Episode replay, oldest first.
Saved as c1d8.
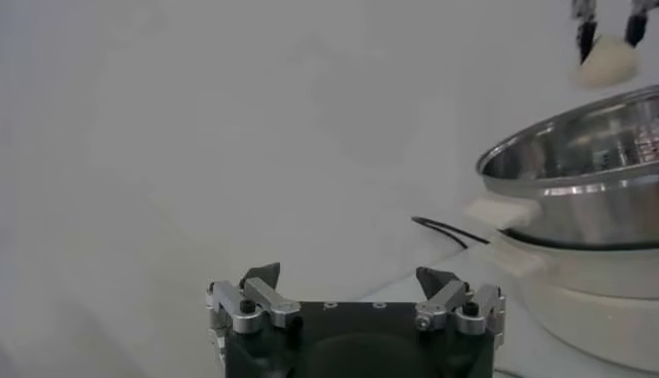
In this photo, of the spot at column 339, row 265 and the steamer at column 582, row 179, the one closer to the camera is the steamer at column 582, row 179.
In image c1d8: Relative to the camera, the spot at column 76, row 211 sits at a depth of 0.525 m.
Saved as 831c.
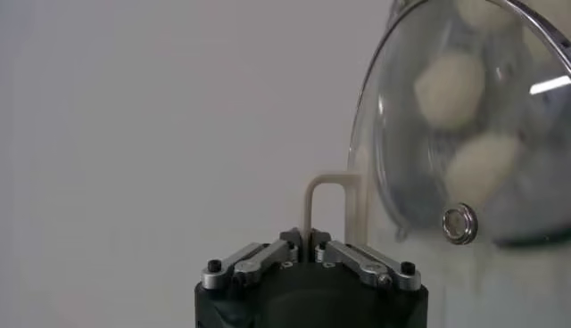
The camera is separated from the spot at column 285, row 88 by 0.543 m.
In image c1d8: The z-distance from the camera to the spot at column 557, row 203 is 0.313 m.
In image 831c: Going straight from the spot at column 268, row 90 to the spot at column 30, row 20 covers 0.454 m.
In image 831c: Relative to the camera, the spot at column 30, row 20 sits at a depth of 0.535 m.
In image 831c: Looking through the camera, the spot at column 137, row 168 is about 0.509 m away.
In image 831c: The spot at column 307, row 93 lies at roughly 0.545 m from the camera.
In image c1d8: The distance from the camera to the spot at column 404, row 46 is 0.616 m.
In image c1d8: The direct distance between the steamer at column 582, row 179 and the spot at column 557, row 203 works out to 0.031 m.
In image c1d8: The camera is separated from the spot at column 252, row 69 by 0.561 m.
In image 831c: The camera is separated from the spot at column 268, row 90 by 0.540 m.
